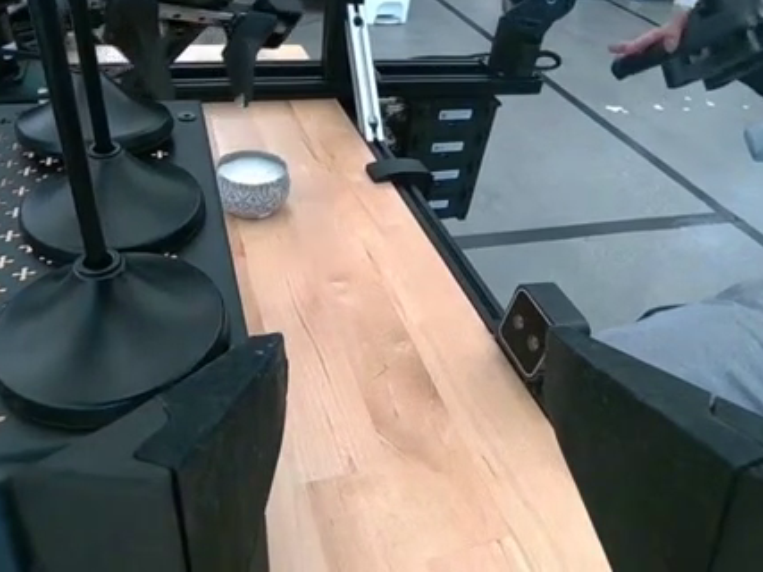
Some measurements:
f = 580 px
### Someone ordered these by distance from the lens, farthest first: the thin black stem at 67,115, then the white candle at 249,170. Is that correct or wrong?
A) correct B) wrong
B) wrong

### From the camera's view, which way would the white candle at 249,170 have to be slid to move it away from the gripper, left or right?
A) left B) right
A) left

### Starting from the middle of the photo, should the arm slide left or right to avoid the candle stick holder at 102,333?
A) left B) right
B) right

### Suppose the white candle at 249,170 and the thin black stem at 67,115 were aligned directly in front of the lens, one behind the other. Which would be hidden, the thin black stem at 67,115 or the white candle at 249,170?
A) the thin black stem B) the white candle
B) the white candle

